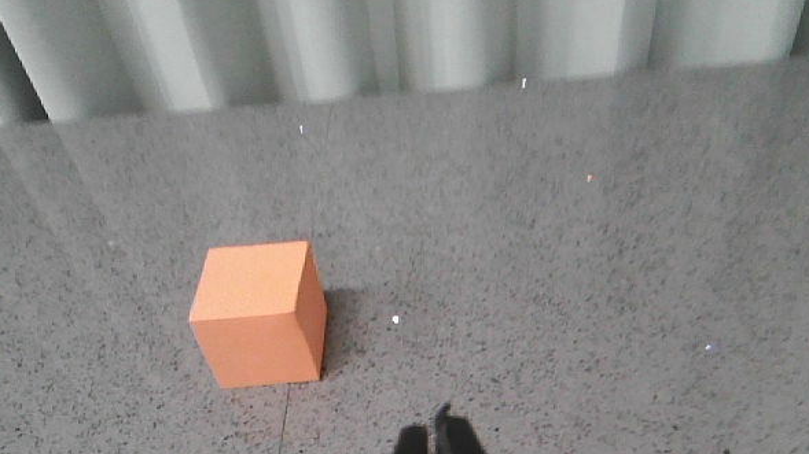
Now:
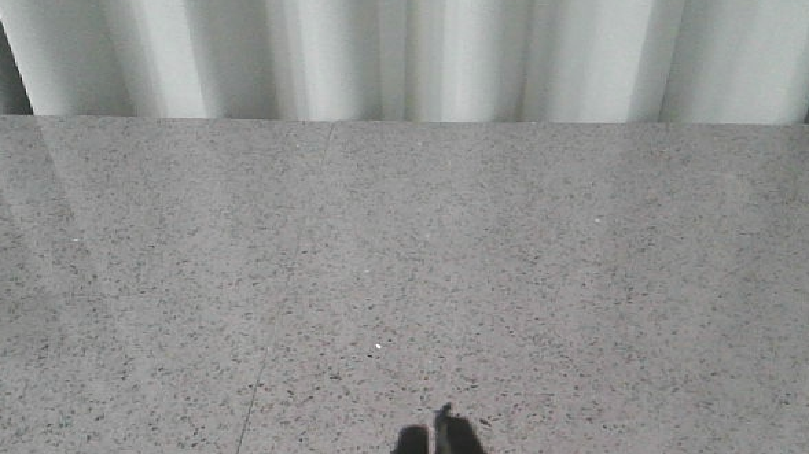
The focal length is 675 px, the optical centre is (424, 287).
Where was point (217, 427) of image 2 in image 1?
[263, 405]
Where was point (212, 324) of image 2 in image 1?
hidden
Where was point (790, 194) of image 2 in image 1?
[772, 133]
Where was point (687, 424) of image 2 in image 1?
[675, 367]
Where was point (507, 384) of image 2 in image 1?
[513, 344]
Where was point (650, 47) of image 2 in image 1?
out of view
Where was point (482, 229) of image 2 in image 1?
[482, 197]
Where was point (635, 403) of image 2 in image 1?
[628, 352]
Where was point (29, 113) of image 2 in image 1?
[46, 120]
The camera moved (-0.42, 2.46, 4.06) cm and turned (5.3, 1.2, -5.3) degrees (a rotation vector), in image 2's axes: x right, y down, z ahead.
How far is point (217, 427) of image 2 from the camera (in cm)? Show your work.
Match in image 1: (263, 405)
Lens distortion: small
Corrected for the turn = (263, 405) rotated by (-5.3, -1.2, 5.3) degrees = (231, 455)
Parallax in y = 455 - 427 = 28 px
Pixels from centre = 455 - 287 = 168 px
Depth = (focal length × move down - pixels from centre × move ahead) / parallax = (675 × 2.46 - 168 × 4.06) / 28 = (1660.5 - 682.08) / 28 = 978.42 / 28 = 34.9 cm
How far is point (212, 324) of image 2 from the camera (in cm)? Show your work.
Match in image 1: hidden, so can't triangulate
Depth ≈ 40.8 cm
